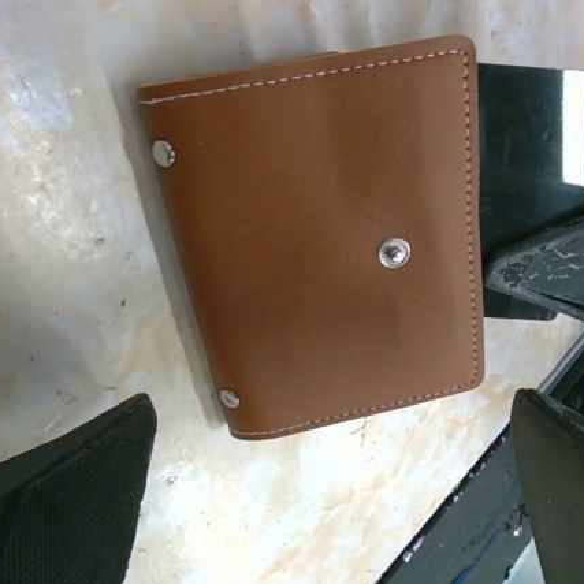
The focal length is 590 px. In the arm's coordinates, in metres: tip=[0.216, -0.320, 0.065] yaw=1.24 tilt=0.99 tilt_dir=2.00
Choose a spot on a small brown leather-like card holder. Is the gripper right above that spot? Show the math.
Small brown leather-like card holder: at (316, 151)
Where the gripper would land: (247, 374)
Error right in the picture ~ 0.006 m
Error up in the picture ~ 0.061 m
Picture right, in the arm's axes = (cos(yaw), sin(yaw)) = (cos(1.24), sin(1.24)) = (0.325, 0.946)
Picture up, in the arm's axes = (-sin(yaw), cos(yaw)) = (-0.946, 0.325)
Move = error right * picture right + error up * picture up = 0.006 * (0.325, 0.946) + 0.061 * (-0.946, 0.325) = (-0.056, 0.026) m
Target = tip + move = (0.216, -0.320) + (-0.056, 0.026) = (0.160, -0.294) m
Length of the move = sqrt((-0.056)**2 + 0.026**2) = 0.062 m
Lined up (within 0.02 m)? 0.062 >= 0.02, so no
